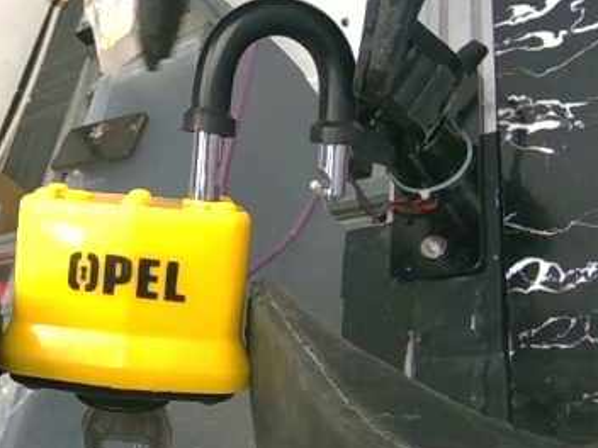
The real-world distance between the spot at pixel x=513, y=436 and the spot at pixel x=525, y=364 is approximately 471mm.
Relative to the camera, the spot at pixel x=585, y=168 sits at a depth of 574mm.
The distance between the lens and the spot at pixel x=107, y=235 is 130mm.
